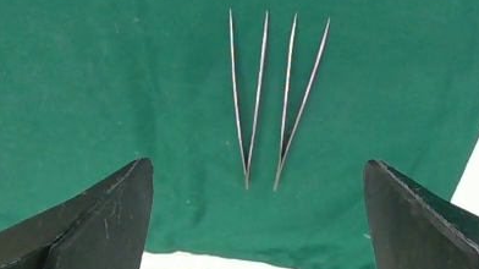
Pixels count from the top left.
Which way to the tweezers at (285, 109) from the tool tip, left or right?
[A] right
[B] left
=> [A]
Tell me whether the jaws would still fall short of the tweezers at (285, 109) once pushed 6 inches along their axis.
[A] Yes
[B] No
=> [B]
